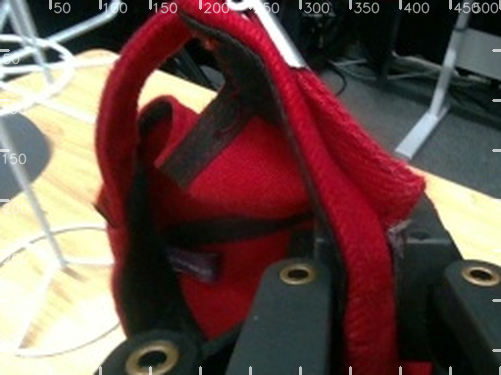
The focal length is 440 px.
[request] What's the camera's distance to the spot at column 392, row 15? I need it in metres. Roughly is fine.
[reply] Approx. 1.6 meters
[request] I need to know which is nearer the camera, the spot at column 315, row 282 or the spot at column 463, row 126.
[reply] The spot at column 315, row 282
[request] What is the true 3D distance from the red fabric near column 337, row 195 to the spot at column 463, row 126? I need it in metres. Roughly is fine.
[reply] Approx. 1.9 meters
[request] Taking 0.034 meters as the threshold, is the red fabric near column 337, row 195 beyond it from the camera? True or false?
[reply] True
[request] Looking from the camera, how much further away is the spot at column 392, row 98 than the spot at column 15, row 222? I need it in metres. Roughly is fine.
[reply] Approx. 1.4 meters
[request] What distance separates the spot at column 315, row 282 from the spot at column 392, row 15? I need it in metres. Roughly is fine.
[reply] Approx. 1.7 meters
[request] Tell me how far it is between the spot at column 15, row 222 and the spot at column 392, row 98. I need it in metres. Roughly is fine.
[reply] Approx. 1.7 meters
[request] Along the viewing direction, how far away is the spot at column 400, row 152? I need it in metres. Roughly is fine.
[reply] Approx. 1.5 meters
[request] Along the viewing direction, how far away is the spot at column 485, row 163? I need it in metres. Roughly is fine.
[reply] Approx. 1.5 meters
